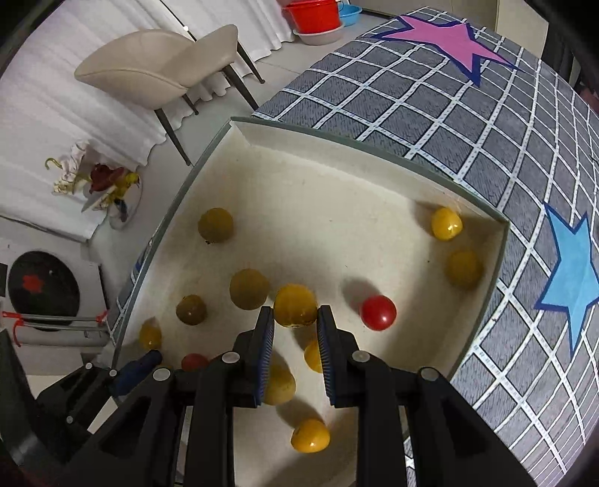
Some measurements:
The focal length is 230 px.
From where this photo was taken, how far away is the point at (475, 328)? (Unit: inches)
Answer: ~3.2 inches
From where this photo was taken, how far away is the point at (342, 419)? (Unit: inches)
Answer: ~4.6 inches
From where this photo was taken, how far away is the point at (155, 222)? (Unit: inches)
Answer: ~40.5 inches
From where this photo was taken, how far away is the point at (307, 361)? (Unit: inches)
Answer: ~4.8 inches
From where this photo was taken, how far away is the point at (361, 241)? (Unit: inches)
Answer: ~5.5 inches
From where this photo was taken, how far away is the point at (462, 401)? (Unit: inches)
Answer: ~1.8 inches
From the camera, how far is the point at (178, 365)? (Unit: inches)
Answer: ~6.3 inches
